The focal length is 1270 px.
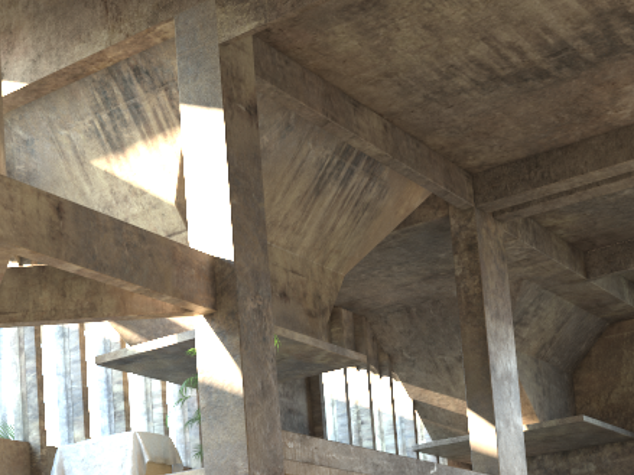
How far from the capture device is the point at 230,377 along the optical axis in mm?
14208

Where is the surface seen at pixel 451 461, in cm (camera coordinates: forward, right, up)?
(2942, 313, -507)

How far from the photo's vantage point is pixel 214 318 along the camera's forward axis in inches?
572

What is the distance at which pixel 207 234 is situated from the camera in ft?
48.7

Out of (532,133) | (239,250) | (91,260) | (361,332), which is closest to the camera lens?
(91,260)

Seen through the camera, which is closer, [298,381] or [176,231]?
[176,231]

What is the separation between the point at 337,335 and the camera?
84.8 ft

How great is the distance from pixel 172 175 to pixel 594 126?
6.84m

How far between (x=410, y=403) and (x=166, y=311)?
14.3 meters

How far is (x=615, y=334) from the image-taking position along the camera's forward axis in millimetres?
29304

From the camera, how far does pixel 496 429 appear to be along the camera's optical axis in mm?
20290

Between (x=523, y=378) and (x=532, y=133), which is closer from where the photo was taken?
(x=532, y=133)

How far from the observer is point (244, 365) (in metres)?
14.2

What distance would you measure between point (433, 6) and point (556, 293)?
11.5 meters

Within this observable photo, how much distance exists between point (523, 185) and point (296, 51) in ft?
18.3

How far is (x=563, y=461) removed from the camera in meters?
29.1

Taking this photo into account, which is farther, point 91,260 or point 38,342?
point 38,342

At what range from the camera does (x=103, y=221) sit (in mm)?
13119

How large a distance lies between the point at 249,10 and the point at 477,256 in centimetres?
739

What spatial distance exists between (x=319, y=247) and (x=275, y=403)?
5.76 m

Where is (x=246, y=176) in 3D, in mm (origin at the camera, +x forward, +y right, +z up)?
(15212, -825, 685)

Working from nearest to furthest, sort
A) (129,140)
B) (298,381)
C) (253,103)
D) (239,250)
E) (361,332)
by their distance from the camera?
1. (239,250)
2. (253,103)
3. (129,140)
4. (298,381)
5. (361,332)

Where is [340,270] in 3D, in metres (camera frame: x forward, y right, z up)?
(20.72, 0.36, -0.53)
